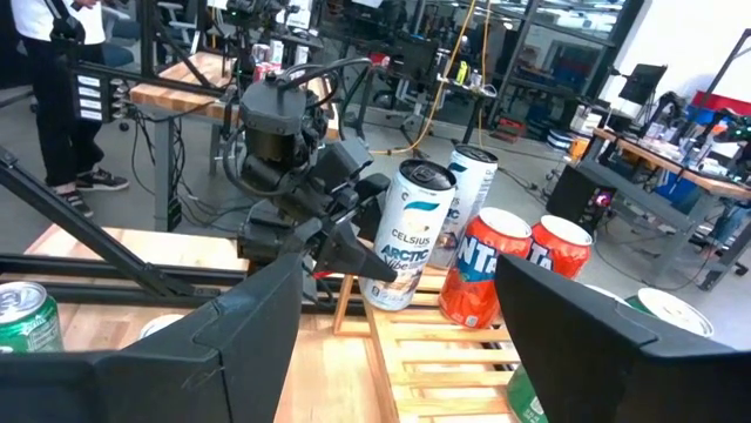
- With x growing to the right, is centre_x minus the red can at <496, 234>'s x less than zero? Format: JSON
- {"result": "yes"}
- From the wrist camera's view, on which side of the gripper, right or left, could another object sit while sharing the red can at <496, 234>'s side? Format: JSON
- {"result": "right"}
